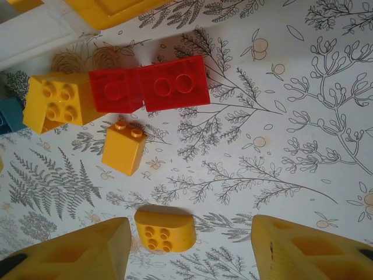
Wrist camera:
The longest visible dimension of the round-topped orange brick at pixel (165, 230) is 6.0 cm.
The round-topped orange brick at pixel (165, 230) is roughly 3.5 cm across.
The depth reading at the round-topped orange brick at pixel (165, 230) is 21.7 cm.
